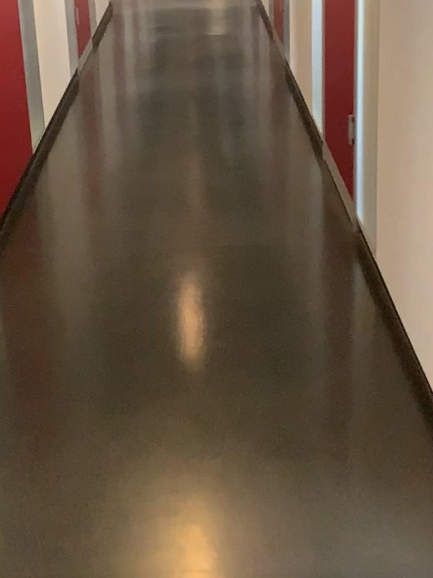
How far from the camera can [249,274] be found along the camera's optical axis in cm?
383

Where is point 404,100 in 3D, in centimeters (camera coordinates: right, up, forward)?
(55, 55, 294)

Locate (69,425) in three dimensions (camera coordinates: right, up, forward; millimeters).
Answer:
(-419, -388, 2909)

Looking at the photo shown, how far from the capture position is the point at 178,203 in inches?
179

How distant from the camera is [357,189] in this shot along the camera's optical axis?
4.11m

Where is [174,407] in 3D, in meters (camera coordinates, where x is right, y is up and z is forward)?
(-0.13, -0.34, 3.00)

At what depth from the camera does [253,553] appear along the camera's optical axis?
242 cm

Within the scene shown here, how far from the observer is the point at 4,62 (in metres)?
4.48

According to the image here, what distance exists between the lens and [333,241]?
4093mm

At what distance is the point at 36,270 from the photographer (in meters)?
3.94

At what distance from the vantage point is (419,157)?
112 inches

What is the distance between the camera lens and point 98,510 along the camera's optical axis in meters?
2.56

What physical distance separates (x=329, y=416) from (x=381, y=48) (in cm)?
117
